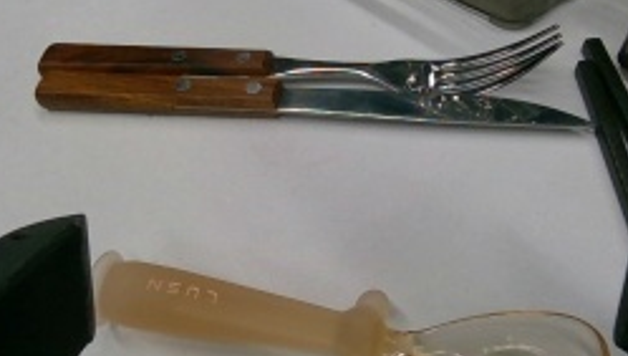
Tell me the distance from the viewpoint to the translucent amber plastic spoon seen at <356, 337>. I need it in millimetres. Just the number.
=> 133
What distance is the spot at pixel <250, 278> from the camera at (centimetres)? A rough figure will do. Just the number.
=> 16
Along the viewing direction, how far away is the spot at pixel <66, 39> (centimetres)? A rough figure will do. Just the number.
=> 25
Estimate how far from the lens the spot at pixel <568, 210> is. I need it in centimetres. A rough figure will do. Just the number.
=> 17
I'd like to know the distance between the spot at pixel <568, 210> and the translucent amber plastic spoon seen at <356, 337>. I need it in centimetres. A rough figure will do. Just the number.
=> 8
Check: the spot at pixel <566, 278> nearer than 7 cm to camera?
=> no
